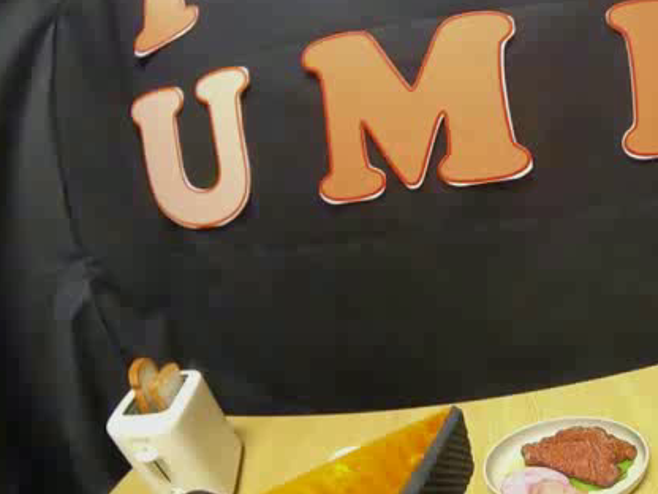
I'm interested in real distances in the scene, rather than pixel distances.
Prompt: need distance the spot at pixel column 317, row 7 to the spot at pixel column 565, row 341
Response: ~75.5 cm

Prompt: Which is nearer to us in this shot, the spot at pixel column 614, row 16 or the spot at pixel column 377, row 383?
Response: the spot at pixel column 614, row 16

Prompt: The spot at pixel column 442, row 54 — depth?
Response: ~73.8 cm

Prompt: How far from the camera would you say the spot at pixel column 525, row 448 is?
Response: ~54.8 cm

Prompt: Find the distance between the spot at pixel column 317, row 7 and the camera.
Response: ~79.9 cm

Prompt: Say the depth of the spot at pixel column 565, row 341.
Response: ~76.0 cm

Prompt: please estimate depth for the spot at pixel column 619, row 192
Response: ~68.5 cm

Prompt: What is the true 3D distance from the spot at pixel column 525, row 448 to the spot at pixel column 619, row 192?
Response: ~45.8 cm

